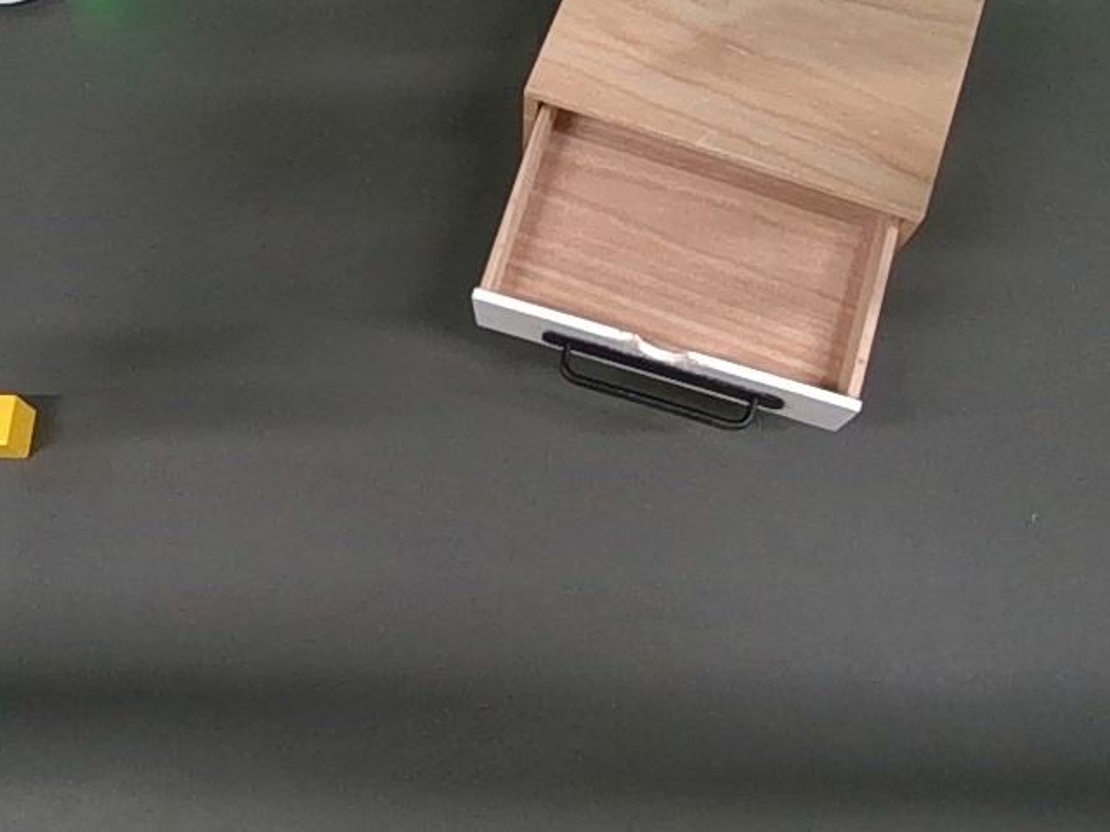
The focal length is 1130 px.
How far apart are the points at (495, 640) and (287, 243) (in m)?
0.44
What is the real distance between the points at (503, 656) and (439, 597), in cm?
7.7
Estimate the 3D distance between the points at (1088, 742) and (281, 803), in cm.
68.7
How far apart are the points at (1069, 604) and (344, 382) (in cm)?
68.1
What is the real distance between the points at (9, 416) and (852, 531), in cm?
78.2
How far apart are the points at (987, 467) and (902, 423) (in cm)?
8.2
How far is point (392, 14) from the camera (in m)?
1.23
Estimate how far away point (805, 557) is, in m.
1.02
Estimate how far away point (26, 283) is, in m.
1.14
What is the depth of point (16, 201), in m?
1.18
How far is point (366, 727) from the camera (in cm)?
98.6
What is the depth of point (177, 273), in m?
1.14
